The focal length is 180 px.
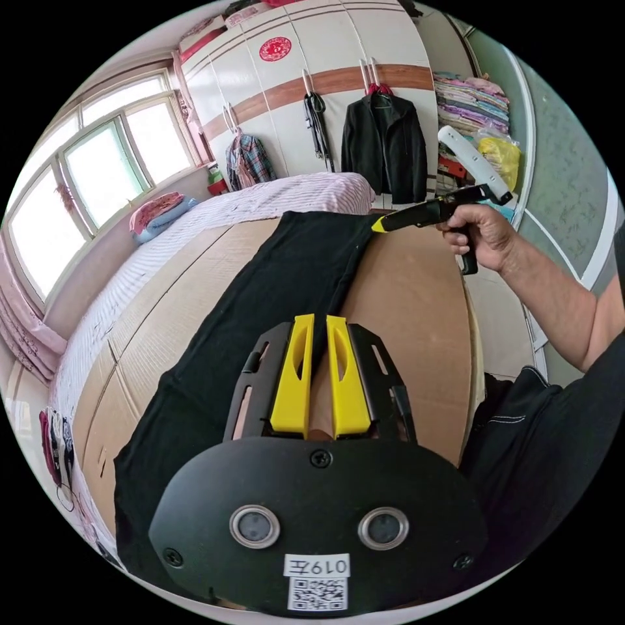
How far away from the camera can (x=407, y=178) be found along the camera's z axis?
4.989ft

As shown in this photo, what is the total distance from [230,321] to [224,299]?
0.281 ft

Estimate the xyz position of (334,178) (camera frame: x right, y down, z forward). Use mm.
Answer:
(157, -1039, 1126)

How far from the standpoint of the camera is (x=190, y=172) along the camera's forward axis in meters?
2.304

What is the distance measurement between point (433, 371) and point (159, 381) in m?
0.621

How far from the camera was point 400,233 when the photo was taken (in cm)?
53.2

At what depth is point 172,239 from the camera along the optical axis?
129.7 centimetres

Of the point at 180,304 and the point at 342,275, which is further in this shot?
the point at 180,304

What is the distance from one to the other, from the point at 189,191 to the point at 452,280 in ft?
13.348

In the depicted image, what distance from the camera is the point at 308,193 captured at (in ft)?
3.282

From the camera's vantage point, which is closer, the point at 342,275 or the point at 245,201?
the point at 342,275

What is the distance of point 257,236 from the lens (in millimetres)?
704

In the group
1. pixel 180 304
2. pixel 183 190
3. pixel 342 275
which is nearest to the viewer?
pixel 342 275

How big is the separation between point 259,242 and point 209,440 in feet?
2.153

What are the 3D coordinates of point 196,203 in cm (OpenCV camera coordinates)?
(-179.0, -174.1, 212.2)

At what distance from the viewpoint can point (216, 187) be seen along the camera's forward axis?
273.3 cm

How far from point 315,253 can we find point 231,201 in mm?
1517

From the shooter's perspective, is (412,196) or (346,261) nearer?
(346,261)

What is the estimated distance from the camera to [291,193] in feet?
3.483

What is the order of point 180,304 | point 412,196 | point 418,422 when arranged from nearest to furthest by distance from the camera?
point 418,422 < point 180,304 < point 412,196

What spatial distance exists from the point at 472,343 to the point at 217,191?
4207mm

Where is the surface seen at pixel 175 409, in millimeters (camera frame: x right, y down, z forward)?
(-308, 202, 307)

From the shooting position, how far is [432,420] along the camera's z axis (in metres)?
0.234
